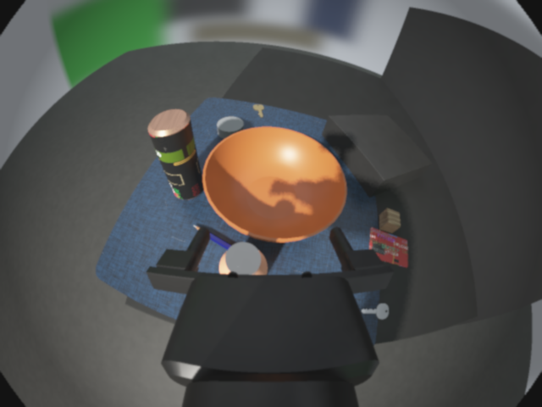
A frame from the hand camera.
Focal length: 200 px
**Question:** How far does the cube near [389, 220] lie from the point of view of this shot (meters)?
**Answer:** Estimated at 0.284 m.

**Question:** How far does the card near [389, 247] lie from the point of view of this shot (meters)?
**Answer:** Estimated at 0.289 m.

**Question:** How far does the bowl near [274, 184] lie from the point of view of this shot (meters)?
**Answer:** Estimated at 0.324 m.

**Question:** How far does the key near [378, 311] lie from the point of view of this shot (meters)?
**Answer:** Estimated at 0.228 m.

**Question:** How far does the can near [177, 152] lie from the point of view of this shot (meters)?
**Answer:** Estimated at 0.208 m.

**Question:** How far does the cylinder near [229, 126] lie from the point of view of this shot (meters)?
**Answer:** Estimated at 0.369 m.

